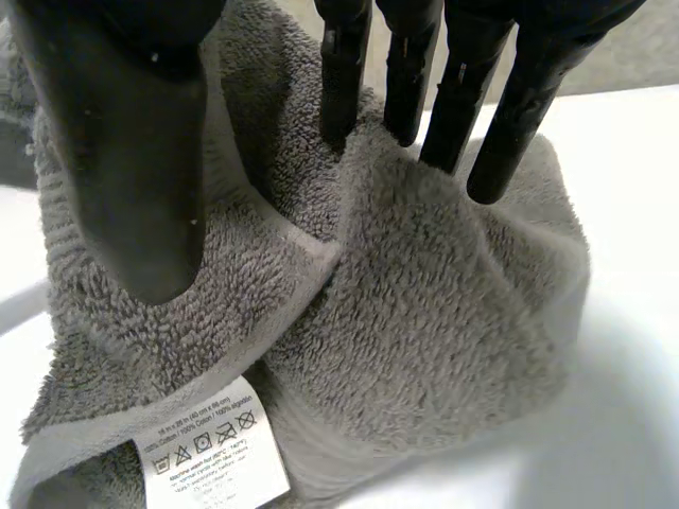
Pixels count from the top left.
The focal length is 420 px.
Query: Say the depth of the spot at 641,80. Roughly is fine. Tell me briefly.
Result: Maybe 22 inches.
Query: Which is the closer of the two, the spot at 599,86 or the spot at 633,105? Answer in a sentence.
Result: That's the spot at 633,105.
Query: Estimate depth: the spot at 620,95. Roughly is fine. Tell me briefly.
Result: 22 inches, roughly.
